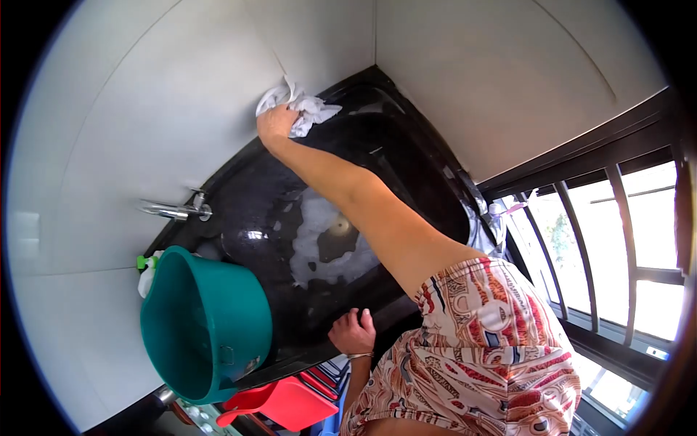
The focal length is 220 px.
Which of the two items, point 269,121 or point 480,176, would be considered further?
point 480,176

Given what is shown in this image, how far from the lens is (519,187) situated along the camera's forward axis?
1.328ft

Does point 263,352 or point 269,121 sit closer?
point 269,121

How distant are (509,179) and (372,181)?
0.356m

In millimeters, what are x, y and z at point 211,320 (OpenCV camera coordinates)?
(-236, 175, 300)

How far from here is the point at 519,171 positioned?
38.0 centimetres

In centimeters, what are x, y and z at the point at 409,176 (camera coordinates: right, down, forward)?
(15.1, -10.4, 54.3)

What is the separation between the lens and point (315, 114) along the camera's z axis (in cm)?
45.9

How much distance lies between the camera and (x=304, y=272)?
25.85 inches

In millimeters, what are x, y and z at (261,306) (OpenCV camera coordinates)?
(-211, 212, 478)

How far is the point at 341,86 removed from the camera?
19.11 inches

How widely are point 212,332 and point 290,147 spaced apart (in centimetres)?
34.3

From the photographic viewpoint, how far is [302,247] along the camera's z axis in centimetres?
65.9

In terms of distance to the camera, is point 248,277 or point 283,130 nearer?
point 283,130

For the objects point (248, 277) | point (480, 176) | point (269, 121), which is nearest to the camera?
point (269, 121)

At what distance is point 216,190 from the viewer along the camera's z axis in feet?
1.646

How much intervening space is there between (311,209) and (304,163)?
334 millimetres

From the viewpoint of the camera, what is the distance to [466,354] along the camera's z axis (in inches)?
4.54

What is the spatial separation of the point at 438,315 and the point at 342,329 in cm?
36.5

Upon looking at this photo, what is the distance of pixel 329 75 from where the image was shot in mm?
421

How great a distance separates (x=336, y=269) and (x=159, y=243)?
1.858ft

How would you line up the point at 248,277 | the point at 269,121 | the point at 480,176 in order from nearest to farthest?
the point at 269,121, the point at 480,176, the point at 248,277

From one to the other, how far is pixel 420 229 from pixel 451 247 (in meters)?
0.040
